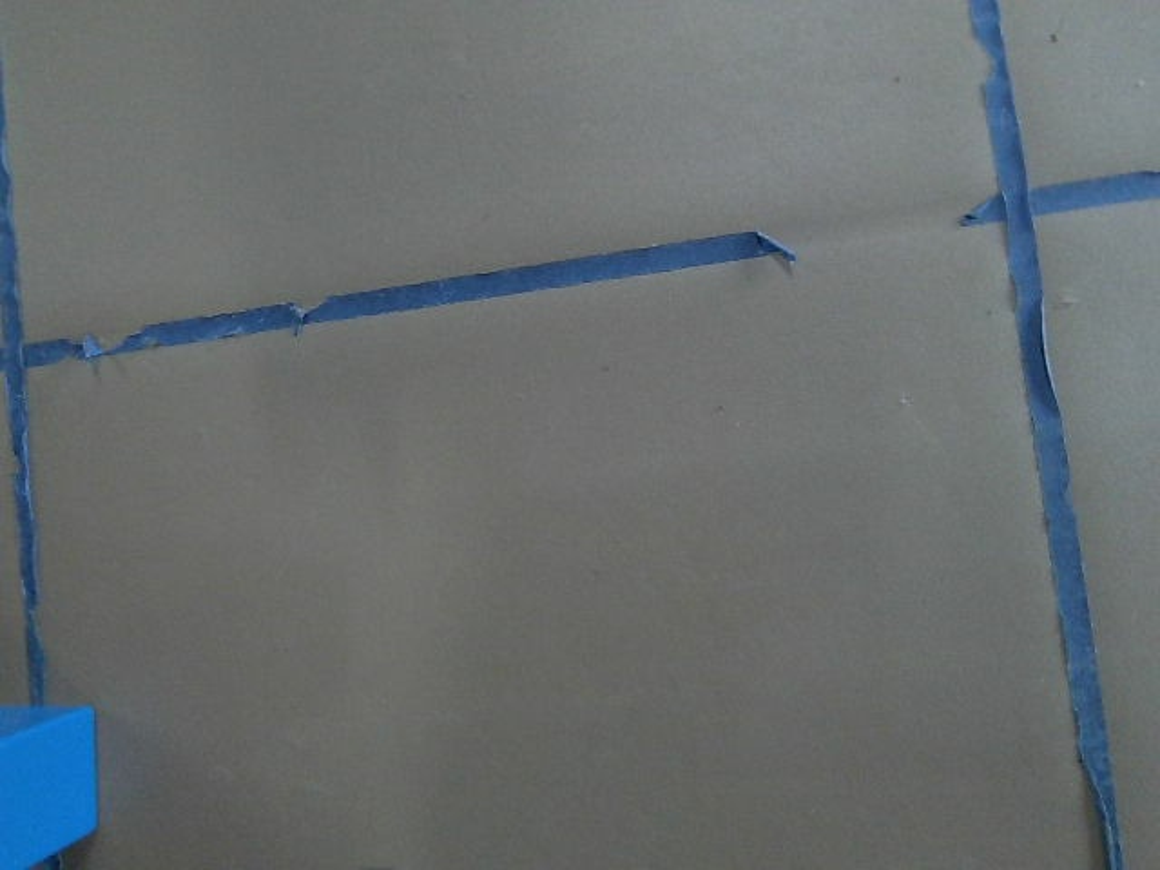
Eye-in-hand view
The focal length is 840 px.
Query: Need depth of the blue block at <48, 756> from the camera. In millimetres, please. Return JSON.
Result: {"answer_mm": 311}
